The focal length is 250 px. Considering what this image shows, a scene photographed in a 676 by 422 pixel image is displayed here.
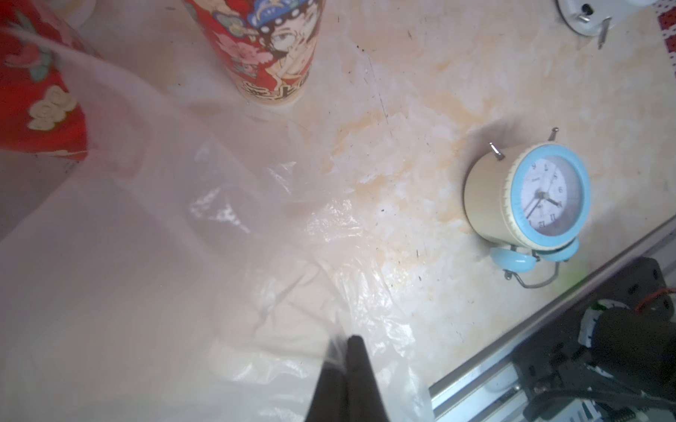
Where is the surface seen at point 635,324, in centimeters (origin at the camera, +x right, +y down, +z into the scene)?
(24.6, 8.8, 20.1)

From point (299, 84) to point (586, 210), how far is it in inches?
9.38

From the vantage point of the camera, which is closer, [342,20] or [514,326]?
[342,20]

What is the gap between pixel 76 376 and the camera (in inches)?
7.05

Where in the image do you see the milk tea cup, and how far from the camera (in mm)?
[269,46], 116 mm

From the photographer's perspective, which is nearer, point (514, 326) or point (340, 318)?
point (340, 318)

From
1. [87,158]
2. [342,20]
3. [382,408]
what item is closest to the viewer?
[382,408]

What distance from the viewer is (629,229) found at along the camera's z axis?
268 mm

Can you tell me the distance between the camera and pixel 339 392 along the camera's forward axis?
2.70 inches

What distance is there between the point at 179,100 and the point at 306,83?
9.9cm

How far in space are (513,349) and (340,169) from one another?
0.235 metres

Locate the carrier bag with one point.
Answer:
[253, 297]

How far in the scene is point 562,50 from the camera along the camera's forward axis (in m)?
0.254

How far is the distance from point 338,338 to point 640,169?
14.62 inches

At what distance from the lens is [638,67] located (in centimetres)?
27.1

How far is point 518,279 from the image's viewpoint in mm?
242

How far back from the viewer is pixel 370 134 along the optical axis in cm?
21.9

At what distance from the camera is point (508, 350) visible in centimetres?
24.1

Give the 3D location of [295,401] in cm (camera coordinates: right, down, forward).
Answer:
(-3.4, 14.2, 20.2)
